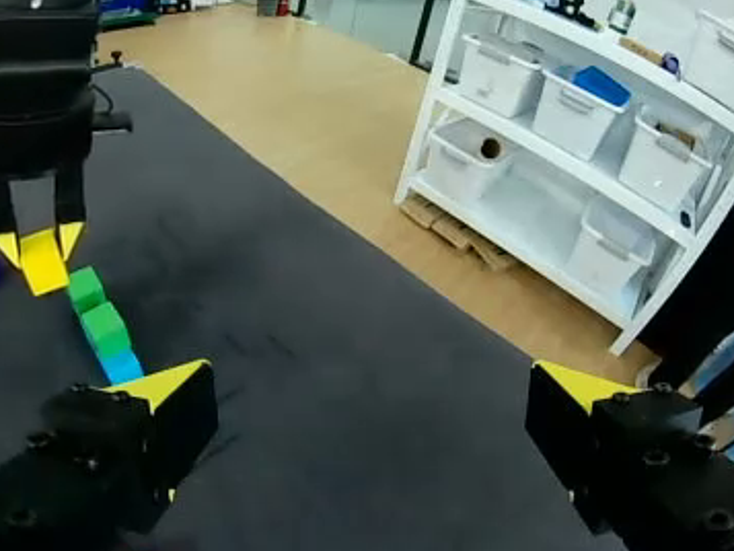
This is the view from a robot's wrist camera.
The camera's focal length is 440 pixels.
[request] I need to know: is the spot at 541,208 nearer the camera than the spot at 712,391 is? Answer in JSON.
[reply] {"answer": false}
[request] Depth estimate for the spot at 175,313, please. I need it in meters. A rough figure will do. Answer in JSON.
[reply] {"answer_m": 0.40}
[request] how far between the spot at 255,313 and the spot at 247,21
I need it in meters. A rough figure will do. Answer in JSON.
[reply] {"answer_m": 3.98}
[request] Say the depth of the spot at 377,449. I need it in meters. A rough figure will do. Answer in JSON.
[reply] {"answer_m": 0.35}
[request] quick check: the spot at 552,23 or the spot at 247,21 closer to cam? Answer in JSON.
[reply] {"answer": "spot at 552,23"}
[request] How far away does the spot at 255,313 sit from the point where this was shot? I need it in meters. A rough figure will do. Answer in JSON.
[reply] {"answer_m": 0.42}
